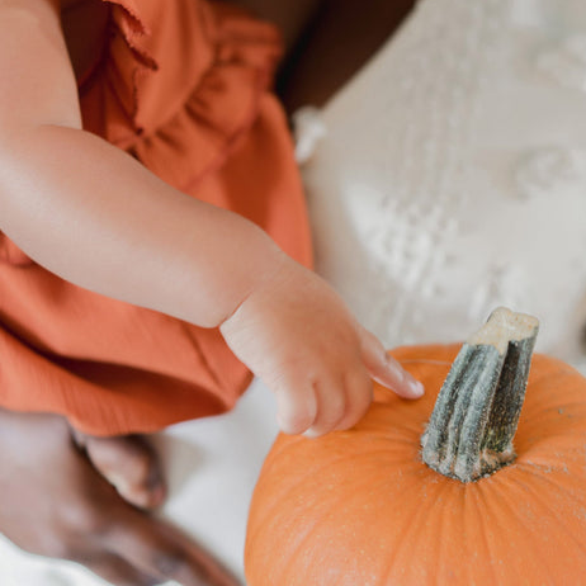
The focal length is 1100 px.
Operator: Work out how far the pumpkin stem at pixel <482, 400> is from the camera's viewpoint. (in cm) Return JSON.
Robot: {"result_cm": 44.2}
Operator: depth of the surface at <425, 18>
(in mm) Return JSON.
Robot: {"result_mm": 646}
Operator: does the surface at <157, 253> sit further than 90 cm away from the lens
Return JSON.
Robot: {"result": false}
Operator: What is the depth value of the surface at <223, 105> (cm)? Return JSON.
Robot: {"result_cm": 59.1}
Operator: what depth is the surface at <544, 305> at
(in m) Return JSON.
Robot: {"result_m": 0.639}
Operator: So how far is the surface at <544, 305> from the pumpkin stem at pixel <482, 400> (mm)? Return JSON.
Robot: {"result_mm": 208}
